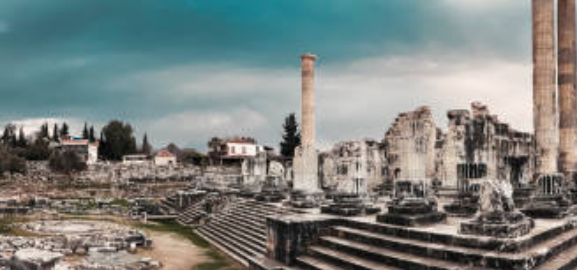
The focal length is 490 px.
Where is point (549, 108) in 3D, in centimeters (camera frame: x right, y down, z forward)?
(980, -102, 1697)

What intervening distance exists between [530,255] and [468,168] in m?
4.67

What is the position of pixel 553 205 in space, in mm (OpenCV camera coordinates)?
(6244, 1654, 10523)

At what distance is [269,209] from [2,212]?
16388 mm

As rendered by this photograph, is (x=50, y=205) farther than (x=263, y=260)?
Yes

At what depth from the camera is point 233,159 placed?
77161 millimetres

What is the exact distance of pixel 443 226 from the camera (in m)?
9.80

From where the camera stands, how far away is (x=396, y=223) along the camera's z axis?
10231mm

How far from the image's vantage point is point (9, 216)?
2612 centimetres

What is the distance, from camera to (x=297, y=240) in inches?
447

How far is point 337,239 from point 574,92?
1376cm

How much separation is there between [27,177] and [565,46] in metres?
53.7

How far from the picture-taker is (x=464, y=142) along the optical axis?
11.4m

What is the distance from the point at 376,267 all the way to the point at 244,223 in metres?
9.44

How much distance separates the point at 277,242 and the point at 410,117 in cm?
590

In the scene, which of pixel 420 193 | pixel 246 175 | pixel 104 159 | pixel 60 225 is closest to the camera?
pixel 420 193

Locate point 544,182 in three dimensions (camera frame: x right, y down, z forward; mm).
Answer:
(6487, 1194, 11377)

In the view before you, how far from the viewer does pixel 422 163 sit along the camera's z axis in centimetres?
1252

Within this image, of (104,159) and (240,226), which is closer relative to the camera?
(240,226)

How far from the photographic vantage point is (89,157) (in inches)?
3341

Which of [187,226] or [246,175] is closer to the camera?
[187,226]

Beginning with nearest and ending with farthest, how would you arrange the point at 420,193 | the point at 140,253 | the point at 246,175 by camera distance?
the point at 420,193 < the point at 140,253 < the point at 246,175

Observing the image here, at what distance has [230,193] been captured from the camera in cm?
2500
